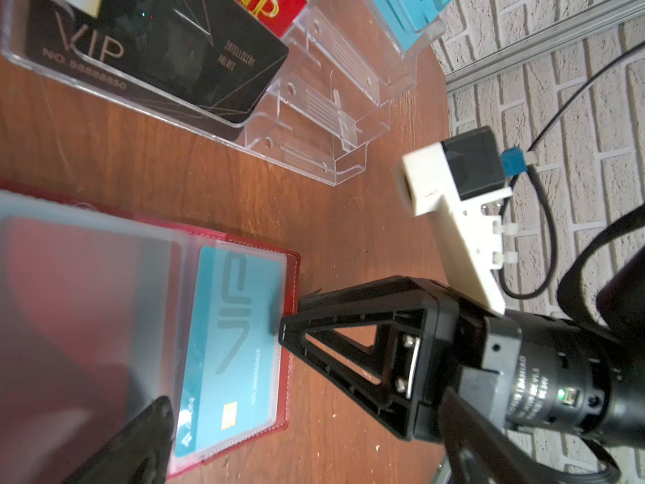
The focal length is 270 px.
Between the black VIP card located at (162, 45) and point (112, 453), the greater distance from the camera belongs to the black VIP card located at (162, 45).
The camera is separated from point (595, 196) by 55.0 cm.
Of the pair point (173, 258) and point (74, 172), the one farther out is point (173, 258).
From the viewpoint of this photo, point (579, 166) is 56.6 cm away.
A string stretched from point (579, 166) to the black VIP card located at (162, 45) would measure 73.3 cm.
